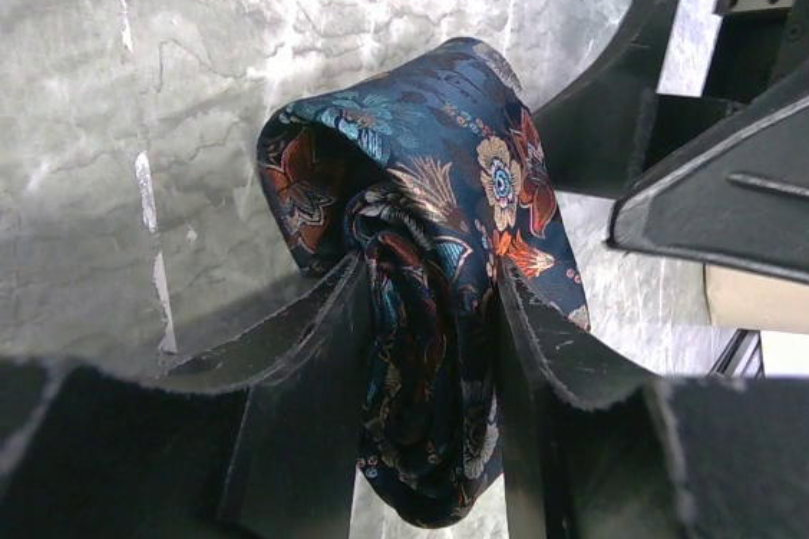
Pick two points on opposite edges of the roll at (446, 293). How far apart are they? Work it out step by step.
Actual size ≈ 9.0 cm
Edge pixels: (371, 79), (497, 439)
Size in pixels = √((497 - 371)² + (439 - 79)²) = 381 px
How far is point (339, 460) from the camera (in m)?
0.101
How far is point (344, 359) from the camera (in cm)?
10.5
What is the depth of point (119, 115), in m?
0.120
